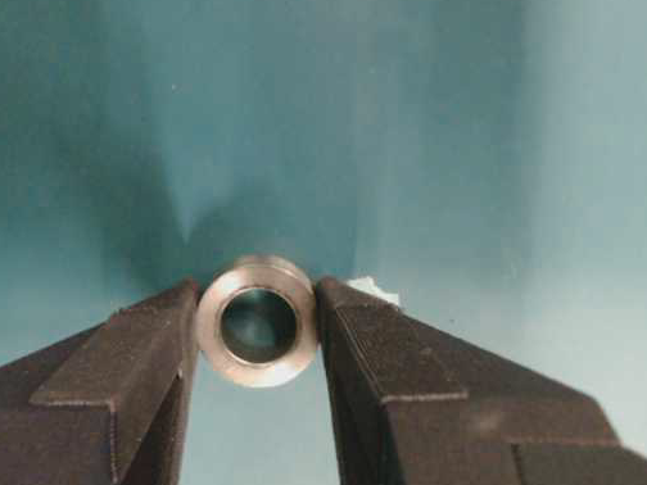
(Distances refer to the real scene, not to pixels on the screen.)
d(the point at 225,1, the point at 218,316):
2.5 in
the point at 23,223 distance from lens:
6.4 in
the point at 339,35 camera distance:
6.2 in
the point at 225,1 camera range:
6.1 in
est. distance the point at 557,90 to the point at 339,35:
1.7 in
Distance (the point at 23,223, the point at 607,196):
4.6 in
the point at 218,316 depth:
6.7 in
